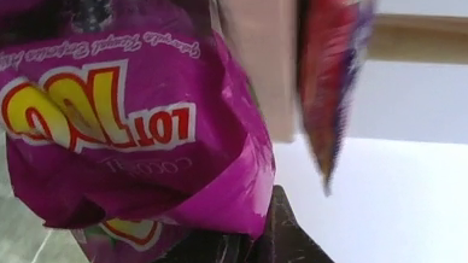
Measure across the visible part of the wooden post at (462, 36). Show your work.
True span ≈ 2.9 cm
Opposite edges: (461, 64), (463, 17)
Span in the image = √((463 - 461)² + (64 - 17)²) = 47 px
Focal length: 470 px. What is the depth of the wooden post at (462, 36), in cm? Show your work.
Depth = focal length · true span / span in the image = 470 · 2.9 / 47 = 29.0 cm
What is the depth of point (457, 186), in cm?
87.1
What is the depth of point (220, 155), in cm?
9.4
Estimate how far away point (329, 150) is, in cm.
20.7
